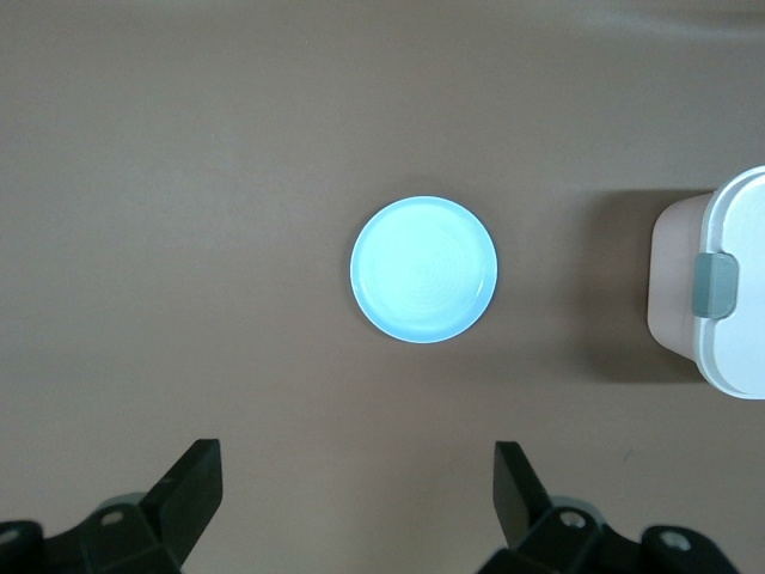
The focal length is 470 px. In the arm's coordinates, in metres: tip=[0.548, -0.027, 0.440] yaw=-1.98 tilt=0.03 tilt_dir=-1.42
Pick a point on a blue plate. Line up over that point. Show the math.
Blue plate: pixel (423, 260)
Spot straight below the gripper: (370, 317)
Error right in the picture ≈ 0.070 m
Error up in the picture ≈ 0.072 m
Picture right, in the arm's axes = (cos(yaw), sin(yaw)) = (cos(-1.98), sin(-1.98)) = (-0.398, -0.917)
Picture up, in the arm's axes = (-sin(yaw), cos(yaw)) = (0.917, -0.398)
Move = error right × picture right + error up × picture up = 0.070 × (-0.398, -0.917) + 0.072 × (0.917, -0.398) = (0.038, -0.093) m
Goal = tip + move = (0.548, -0.027) + (0.038, -0.093) = (0.586, -0.120) m
Distance to move = √(0.038² + (-0.093)²) = 0.100 m
Lined up before moving (within 0.02 m)? 0.100 ≥ 0.02, so no
